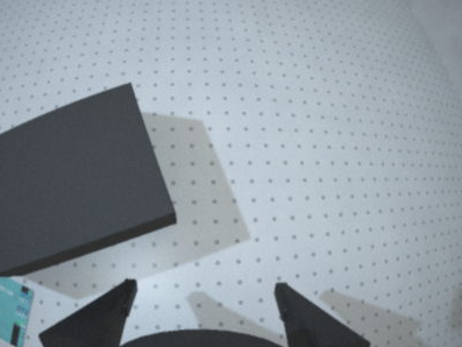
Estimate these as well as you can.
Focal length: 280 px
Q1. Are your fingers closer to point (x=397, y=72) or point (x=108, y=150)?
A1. Point (x=108, y=150).

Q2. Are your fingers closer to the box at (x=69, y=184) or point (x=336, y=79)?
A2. The box.

